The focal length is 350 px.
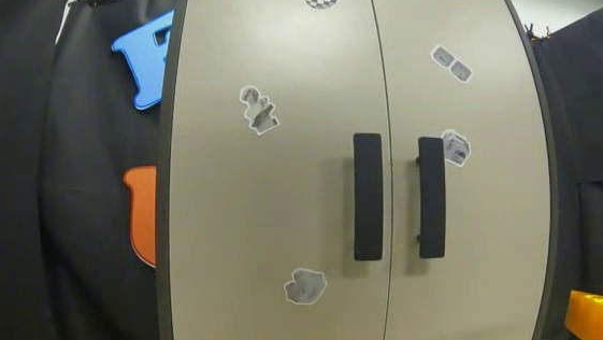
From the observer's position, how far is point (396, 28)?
0.405m

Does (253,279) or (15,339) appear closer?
(253,279)

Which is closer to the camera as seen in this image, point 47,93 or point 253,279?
point 253,279

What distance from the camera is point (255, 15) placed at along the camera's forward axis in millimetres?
387

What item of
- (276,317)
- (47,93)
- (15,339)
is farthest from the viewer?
(47,93)

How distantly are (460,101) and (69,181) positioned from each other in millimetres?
882

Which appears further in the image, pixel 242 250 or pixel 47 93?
pixel 47 93

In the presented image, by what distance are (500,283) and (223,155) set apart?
0.388 metres

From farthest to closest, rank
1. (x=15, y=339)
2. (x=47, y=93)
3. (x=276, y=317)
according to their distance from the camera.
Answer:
(x=47, y=93), (x=15, y=339), (x=276, y=317)

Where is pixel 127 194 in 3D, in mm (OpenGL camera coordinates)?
(-457, -64, -819)

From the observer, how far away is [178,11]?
383 millimetres

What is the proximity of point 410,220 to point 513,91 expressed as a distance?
273mm

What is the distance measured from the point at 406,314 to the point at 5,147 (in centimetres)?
87.8

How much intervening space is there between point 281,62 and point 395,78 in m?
0.135

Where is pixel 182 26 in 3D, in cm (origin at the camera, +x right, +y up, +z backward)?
(-14.2, 20.8, -37.8)

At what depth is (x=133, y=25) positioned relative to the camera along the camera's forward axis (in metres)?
0.899

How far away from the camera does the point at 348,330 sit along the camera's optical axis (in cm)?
34.0

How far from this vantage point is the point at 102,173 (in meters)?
0.798

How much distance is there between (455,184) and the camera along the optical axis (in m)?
0.381

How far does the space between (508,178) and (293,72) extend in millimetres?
310

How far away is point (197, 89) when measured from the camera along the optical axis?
362 mm

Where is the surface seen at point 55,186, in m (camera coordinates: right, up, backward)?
(-0.634, -0.031, -0.724)

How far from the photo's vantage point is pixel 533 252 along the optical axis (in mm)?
385
